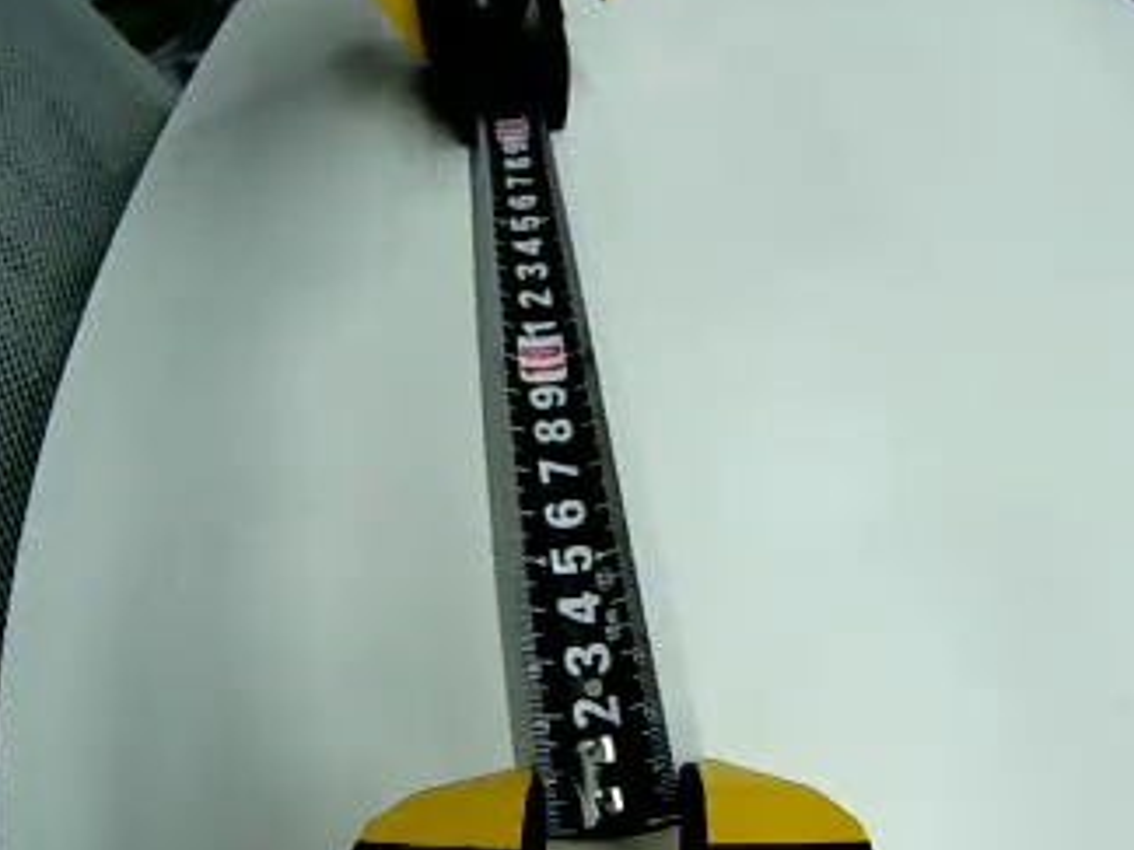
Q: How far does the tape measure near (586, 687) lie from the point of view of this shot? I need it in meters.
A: Roughly 0.12 m.
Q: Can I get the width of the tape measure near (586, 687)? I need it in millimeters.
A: 25 mm or so.
